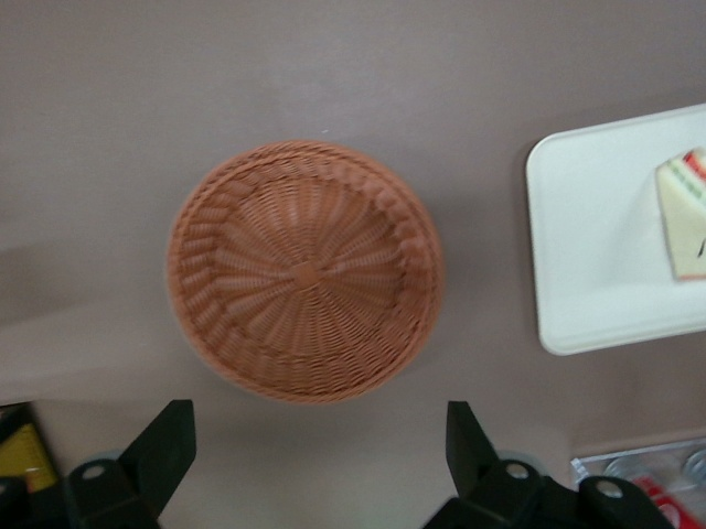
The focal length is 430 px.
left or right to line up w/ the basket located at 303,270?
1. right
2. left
2. left

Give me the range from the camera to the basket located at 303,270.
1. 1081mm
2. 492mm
2. 492mm

